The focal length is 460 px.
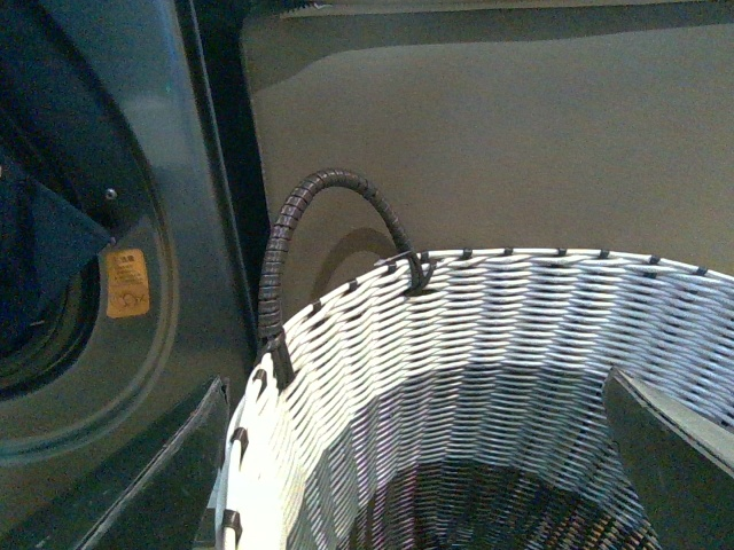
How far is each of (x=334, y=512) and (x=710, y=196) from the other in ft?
1.277

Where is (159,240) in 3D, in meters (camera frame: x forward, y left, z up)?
(0.347, 0.158, 0.031)

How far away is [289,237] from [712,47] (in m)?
0.316

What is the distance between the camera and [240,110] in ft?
1.063

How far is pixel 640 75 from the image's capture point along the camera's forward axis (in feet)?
1.033

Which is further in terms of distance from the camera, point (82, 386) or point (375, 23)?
point (82, 386)

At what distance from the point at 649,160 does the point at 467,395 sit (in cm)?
24.7

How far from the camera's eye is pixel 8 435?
451 millimetres

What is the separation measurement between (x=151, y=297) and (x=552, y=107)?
34.1cm

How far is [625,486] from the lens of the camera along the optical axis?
0.087 m

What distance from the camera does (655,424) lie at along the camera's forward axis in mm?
81

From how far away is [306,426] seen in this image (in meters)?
0.295

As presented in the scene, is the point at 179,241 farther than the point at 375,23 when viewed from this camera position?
Yes

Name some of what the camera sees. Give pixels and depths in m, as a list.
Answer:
- woven basket (482, 322): 0.388 m

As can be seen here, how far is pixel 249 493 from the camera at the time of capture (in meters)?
0.189

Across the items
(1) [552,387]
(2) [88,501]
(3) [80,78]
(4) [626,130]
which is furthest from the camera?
(1) [552,387]

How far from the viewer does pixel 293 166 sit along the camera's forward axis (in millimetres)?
339

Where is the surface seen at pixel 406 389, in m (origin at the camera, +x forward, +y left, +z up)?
(0.397, -0.034, -0.094)
